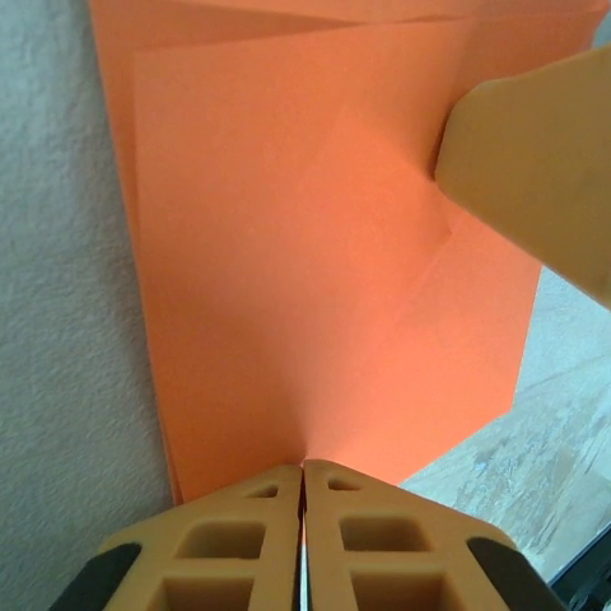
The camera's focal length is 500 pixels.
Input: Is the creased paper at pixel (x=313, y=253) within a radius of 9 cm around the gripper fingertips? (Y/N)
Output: Y
